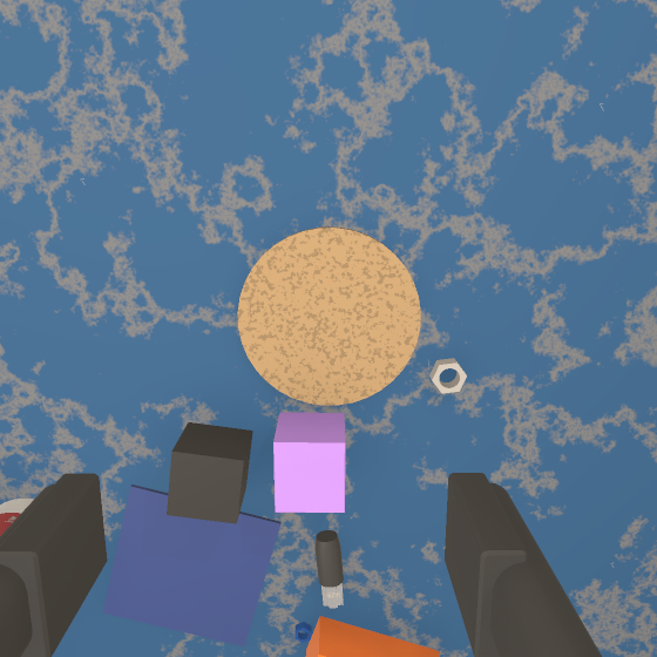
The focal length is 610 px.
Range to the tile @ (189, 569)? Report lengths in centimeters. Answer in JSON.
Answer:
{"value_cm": 35.7}
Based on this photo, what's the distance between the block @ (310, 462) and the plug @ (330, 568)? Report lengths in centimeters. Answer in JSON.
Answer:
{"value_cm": 8.2}
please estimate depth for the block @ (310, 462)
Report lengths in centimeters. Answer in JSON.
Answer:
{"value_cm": 30.0}
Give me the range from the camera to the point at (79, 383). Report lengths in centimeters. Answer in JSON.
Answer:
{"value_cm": 33.1}
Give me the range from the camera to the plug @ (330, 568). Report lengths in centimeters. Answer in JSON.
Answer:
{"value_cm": 34.3}
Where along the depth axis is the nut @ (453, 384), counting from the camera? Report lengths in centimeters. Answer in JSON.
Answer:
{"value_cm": 32.4}
